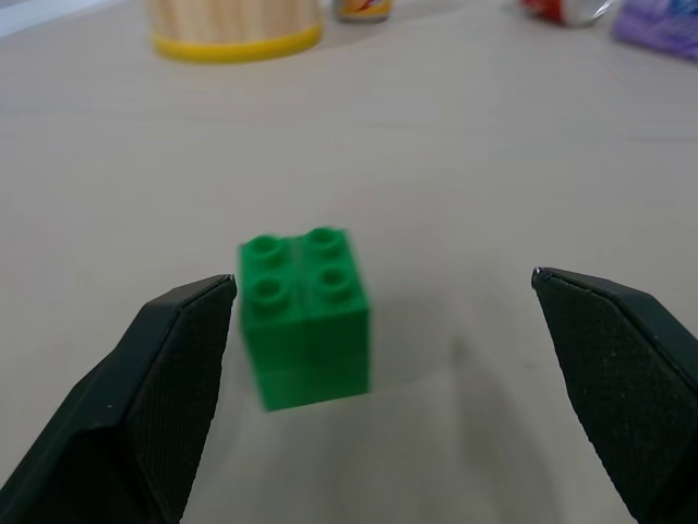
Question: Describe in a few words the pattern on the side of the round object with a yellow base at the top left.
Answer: Vertical wood-like stripes in light brown tones

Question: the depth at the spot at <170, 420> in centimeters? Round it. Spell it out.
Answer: seven centimetres

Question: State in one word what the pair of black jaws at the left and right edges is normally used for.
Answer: Gripping

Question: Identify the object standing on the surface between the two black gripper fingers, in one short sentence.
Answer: It is a green toy building block with round studs on top.

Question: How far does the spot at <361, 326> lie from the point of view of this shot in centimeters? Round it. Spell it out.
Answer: eleven centimetres

